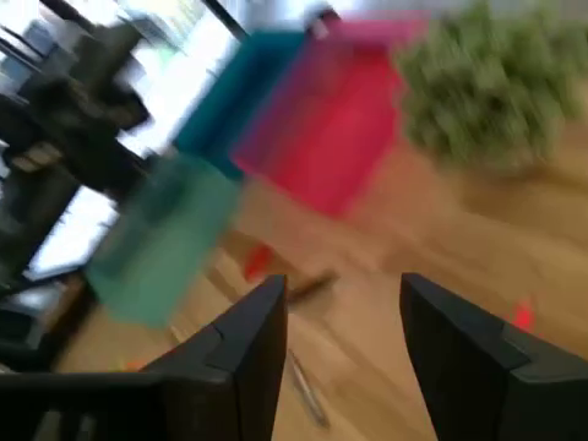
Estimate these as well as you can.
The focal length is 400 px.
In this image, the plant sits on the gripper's right.
